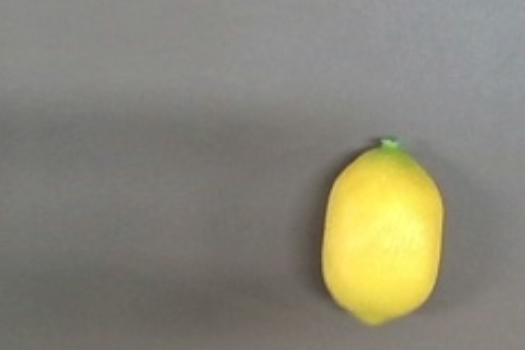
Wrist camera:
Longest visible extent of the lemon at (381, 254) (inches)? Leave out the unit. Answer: 3.6
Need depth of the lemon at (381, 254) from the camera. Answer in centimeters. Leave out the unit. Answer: 41.3
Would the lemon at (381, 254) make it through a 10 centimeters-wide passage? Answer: Yes.
